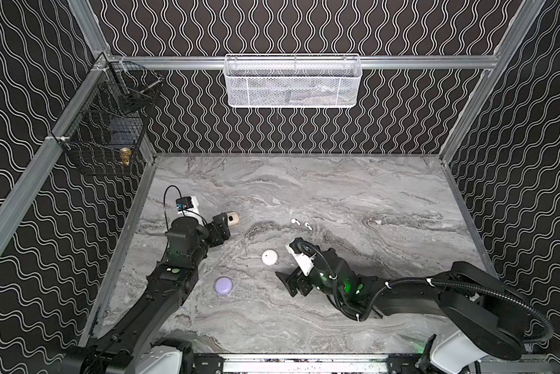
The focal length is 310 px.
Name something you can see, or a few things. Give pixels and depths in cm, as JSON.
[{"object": "black wire basket", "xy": [110, 124], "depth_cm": 92.5}, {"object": "small brass object", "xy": [126, 152], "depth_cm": 83.2}, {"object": "purple round disc", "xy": [223, 285], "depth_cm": 88.9}]
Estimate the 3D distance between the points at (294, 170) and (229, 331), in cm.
60.7
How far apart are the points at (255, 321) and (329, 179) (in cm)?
57.1
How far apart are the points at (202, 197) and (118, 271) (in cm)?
34.6
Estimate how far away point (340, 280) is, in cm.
65.8
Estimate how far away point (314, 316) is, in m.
0.849
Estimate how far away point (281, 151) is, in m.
1.267
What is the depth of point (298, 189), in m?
1.125
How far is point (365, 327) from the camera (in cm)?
83.2
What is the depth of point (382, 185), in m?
1.140
